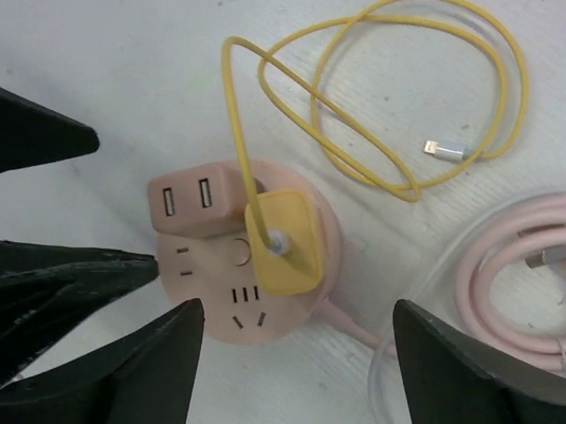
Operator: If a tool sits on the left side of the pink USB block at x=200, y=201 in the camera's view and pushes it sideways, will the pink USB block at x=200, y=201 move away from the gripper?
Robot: no
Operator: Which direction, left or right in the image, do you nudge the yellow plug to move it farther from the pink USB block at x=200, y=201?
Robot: right
